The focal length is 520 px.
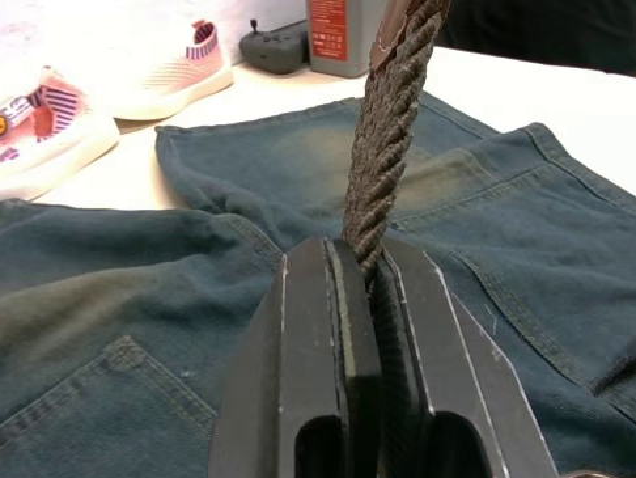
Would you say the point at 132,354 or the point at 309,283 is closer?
the point at 309,283

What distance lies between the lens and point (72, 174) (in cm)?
46.9

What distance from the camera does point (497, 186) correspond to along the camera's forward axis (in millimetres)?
393

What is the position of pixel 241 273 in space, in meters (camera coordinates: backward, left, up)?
(-0.314, 0.046, -0.020)

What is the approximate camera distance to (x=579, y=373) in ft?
0.80

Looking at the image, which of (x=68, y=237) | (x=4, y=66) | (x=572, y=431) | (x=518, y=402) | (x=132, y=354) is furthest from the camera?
(x=4, y=66)

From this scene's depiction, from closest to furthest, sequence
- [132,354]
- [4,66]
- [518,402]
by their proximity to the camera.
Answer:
1. [518,402]
2. [132,354]
3. [4,66]

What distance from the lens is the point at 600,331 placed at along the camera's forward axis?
0.27 meters

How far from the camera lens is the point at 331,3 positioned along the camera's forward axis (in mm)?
595

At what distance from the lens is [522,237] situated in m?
0.34

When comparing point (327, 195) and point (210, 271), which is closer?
point (210, 271)

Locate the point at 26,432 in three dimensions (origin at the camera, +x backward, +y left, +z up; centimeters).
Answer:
(-23.8, 13.2, -8.8)

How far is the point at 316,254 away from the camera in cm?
8.1

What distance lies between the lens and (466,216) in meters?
0.36

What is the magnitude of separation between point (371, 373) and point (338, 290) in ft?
0.05

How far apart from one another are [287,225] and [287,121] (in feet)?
0.66

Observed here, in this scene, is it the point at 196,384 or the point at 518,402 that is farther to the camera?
the point at 196,384

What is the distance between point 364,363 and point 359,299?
0.036 feet

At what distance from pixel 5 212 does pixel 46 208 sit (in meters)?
0.03

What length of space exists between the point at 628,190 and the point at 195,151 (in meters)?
0.36

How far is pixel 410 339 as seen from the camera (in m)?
0.07

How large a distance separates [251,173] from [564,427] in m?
0.30

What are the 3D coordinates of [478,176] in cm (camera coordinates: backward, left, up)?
(-40.2, -12.5, 4.9)
